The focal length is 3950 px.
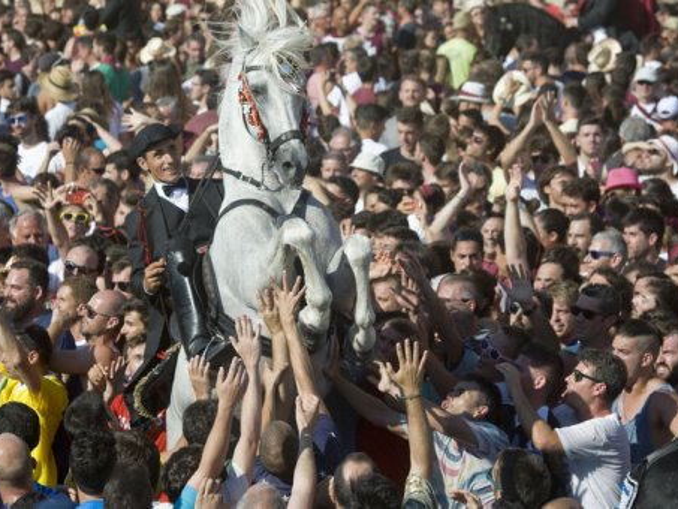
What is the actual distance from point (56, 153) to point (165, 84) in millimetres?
4221

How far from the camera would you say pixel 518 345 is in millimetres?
19249

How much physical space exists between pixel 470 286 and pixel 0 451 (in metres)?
6.31

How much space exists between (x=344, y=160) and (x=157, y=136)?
27.6ft

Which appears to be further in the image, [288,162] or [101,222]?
[101,222]

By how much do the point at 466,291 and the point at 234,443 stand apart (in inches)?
157

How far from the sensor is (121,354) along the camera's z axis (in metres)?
21.0

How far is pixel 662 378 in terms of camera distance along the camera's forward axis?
19.2 metres

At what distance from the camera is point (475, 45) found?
135 feet

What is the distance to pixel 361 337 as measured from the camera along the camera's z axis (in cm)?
1638

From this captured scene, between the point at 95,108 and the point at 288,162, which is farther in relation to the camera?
the point at 95,108

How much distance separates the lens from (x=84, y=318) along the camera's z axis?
20.8 metres

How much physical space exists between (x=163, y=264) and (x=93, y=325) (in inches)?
100

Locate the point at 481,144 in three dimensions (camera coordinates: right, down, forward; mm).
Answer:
(1068, -826, 29659)

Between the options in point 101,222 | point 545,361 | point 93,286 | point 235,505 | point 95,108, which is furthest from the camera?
point 95,108

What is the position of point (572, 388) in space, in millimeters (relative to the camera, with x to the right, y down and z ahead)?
(1032, 592, 17454)

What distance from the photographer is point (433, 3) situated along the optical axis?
4693cm

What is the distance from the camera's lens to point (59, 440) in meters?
18.9

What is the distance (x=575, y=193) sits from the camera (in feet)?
86.1

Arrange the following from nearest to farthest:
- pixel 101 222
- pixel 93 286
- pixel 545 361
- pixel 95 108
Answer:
pixel 545 361
pixel 93 286
pixel 101 222
pixel 95 108

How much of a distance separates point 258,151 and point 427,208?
9.53 m

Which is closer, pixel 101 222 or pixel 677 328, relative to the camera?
pixel 677 328

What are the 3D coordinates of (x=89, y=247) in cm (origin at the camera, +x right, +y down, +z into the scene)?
(-149, -4, 2345)
